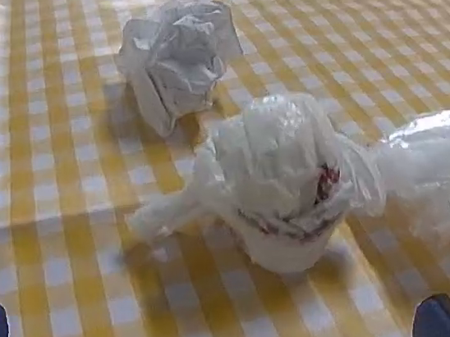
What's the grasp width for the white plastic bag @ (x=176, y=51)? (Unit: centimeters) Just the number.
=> 5.9
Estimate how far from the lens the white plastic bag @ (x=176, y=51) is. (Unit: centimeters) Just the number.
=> 22.9
